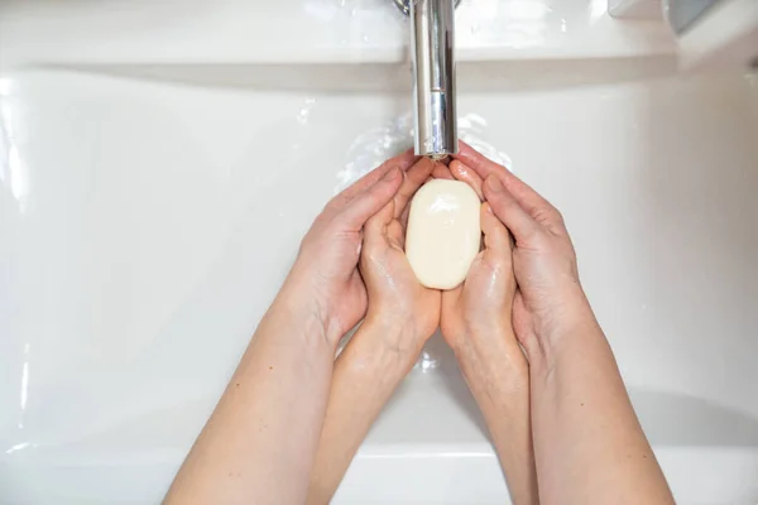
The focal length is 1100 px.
**Question:** What distance separates the wet soap at (442, 232) from the camera?
A) 86 centimetres B) 44 centimetres
**Answer:** A

**Question:** how far away is pixel (642, 9) from the wet soap at (442, 232)
A) 12 centimetres B) 23 centimetres
**Answer:** B

**Question:** How far does pixel (81, 393) lie from the point of view of this shot?
A) 22 centimetres B) 45 centimetres C) 10 centimetres D) 93 centimetres
**Answer:** D

**Question:** Is pixel (565, 272) more than 150 centimetres from where the picture was taken?
A) Yes B) No
**Answer:** B

**Question:** How far does the camera sit from pixel (642, 9)?
A) 33 centimetres B) 84 centimetres C) 53 centimetres
**Answer:** B

**Question:** What distance separates pixel (63, 158) from the camera?
A) 744 centimetres B) 185 centimetres C) 92 centimetres D) 371 centimetres
**Answer:** C

